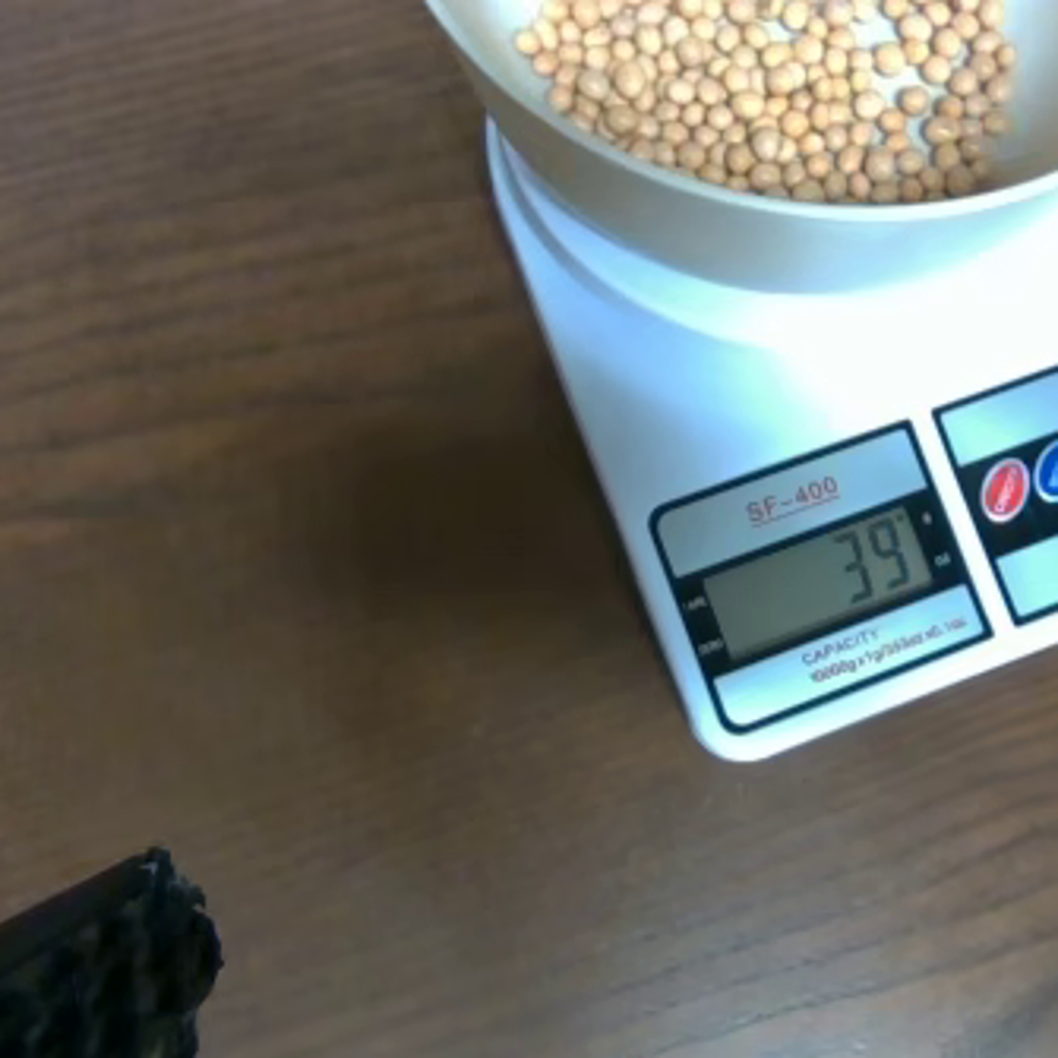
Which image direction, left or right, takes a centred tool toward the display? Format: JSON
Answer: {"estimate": "right"}
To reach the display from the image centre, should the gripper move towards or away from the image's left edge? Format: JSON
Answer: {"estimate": "away from"}
